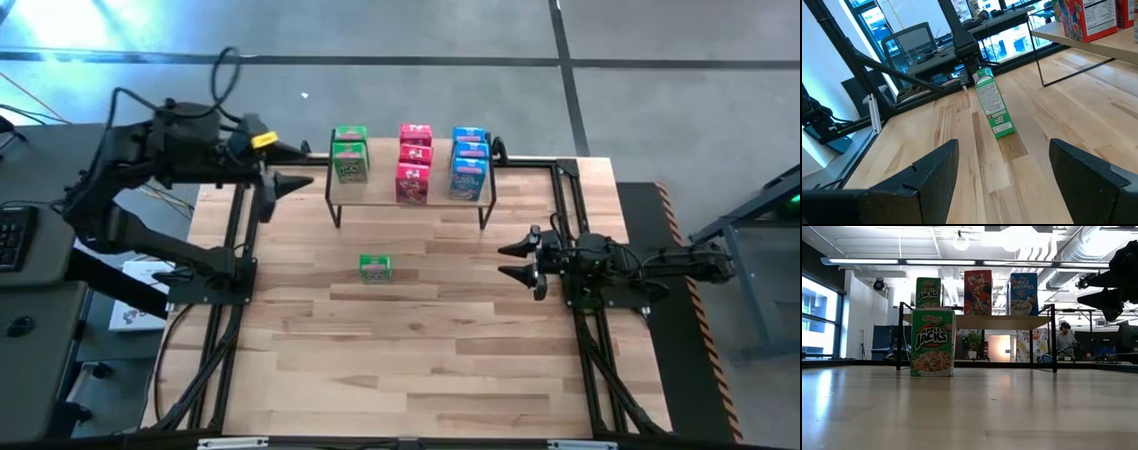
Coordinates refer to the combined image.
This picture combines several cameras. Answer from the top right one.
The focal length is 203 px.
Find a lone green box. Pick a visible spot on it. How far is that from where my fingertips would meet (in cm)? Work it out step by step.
Where the fingertips would meet: pixel (1007, 146), depth ~ 10.9 cm
Lone green box: pixel (993, 112), depth ~ 37.5 cm
Forward = object depth - fingertip depth = 37.5 - 10.9 = 26.6 cm
Right of the fingertips ~ 0.0 cm
Down from the fingertips ~ -1.8 cm
Total distance = sqrt(forward**2 + right**2 + down**2) = sqrt(26.6**2 + 0.0**2 + (-1.8)**2) = 26.7 cm
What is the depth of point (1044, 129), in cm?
37.8
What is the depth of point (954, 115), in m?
0.571
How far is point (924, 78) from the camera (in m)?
1.090
